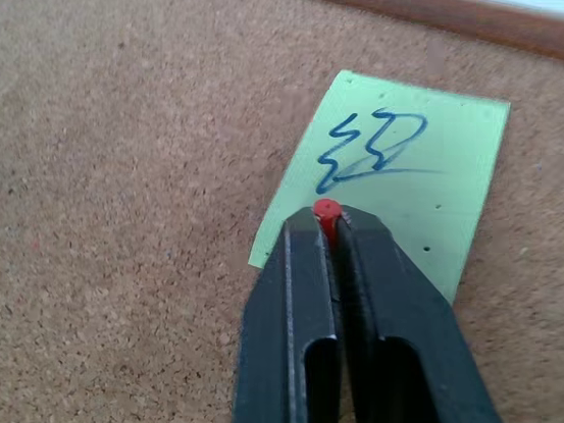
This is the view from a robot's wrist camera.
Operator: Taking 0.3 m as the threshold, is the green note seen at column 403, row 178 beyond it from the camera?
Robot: Nope
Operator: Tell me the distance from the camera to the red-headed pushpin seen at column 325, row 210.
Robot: 0.098 m
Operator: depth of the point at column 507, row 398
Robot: 0.084 m
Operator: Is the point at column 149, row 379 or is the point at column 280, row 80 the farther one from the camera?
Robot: The point at column 280, row 80
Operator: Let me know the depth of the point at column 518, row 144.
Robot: 0.113 m
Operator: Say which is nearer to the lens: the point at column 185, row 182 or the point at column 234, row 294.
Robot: The point at column 234, row 294
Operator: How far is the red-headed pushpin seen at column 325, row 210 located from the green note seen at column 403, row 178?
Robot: 0.030 m
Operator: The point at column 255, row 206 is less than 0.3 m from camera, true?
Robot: Yep
